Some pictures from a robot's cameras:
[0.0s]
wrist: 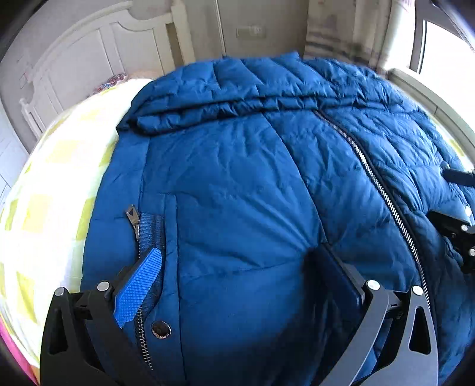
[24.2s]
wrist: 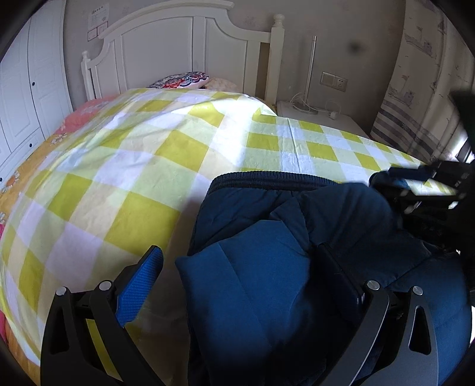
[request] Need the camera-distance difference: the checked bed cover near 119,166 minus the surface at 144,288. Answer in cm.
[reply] 8.8
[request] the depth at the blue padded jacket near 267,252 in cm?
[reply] 9.6
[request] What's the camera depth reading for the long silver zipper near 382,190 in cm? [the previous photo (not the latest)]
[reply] 10.8
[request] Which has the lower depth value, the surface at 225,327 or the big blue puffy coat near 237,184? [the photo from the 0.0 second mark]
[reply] surface at 225,327
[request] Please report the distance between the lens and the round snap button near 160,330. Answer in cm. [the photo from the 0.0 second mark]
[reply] 7.7
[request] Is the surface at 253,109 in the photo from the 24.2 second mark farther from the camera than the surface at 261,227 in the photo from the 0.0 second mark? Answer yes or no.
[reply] yes
